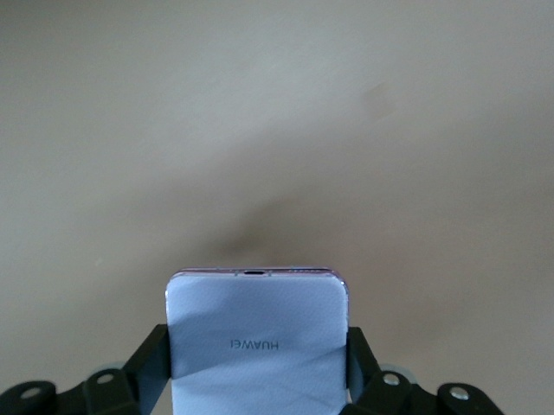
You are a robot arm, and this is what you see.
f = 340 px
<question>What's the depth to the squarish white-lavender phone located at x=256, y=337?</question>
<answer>approx. 13.7 centimeters</answer>
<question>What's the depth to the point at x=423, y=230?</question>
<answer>approx. 34.8 centimeters</answer>
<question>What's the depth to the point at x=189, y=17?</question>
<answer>approx. 28.7 centimeters</answer>
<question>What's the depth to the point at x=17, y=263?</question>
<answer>approx. 32.7 centimeters</answer>
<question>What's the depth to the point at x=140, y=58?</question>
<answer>approx. 29.1 centimeters</answer>
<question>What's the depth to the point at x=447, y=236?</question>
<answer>approx. 35.1 centimeters</answer>
